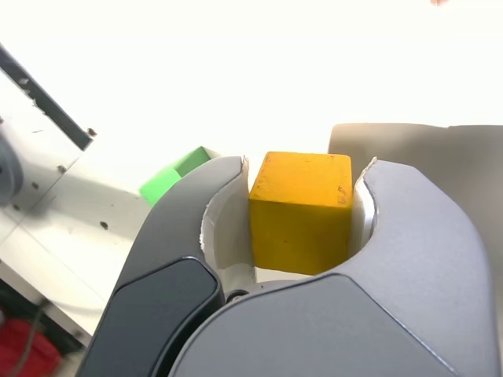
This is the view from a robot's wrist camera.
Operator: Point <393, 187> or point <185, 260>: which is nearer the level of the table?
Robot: It's point <393, 187>.
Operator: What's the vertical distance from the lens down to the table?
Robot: The camera is at 7.6 in.
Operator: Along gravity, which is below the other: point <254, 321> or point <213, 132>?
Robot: It's point <213, 132>.
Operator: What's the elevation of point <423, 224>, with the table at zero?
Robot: It's 4.9 in up.
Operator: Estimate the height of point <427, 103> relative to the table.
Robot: Its height is 0.0 in.
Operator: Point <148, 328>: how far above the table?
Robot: It's 6.4 in up.
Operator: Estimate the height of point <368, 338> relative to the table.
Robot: Its height is 6.2 in.
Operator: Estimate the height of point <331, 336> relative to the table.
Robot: Its height is 6.2 in.
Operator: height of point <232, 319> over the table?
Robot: Its height is 6.2 in.
